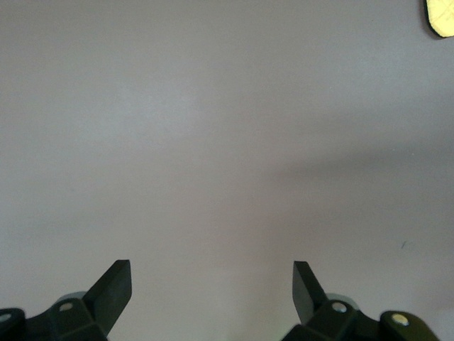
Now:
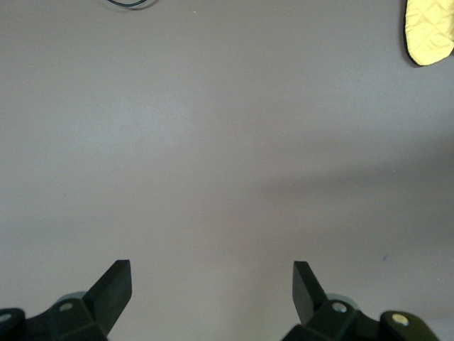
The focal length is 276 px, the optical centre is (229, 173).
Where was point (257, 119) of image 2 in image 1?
[264, 105]
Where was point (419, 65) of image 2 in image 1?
[442, 36]
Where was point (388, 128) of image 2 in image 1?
[406, 108]
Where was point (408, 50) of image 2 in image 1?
[430, 20]
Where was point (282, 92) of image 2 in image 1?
[290, 75]
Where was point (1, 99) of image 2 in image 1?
[4, 96]
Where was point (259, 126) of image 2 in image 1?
[267, 112]
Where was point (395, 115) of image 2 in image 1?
[414, 94]
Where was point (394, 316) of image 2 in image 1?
on the gripper
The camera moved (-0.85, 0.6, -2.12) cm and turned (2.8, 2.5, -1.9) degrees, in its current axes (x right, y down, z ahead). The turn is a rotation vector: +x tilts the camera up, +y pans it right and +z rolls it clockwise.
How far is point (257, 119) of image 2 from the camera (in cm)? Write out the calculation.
Same point in image 1: (264, 105)
Lens distortion: small
With the camera's turn undone = (264, 105) rotated by (-2.8, -2.5, 1.9) degrees = (253, 120)
Parallax in x = 253 − 257 = -4 px, too small to triangulate
Depth ≈ 58.4 cm
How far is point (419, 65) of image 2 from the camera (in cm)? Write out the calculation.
Same point in image 1: (442, 36)
Lens distortion: small
With the camera's turn undone = (442, 36) rotated by (-2.8, -2.5, 1.9) degrees = (423, 63)
Parallax in x = 423 − 419 = 4 px, too small to triangulate
Depth ≈ 56.1 cm
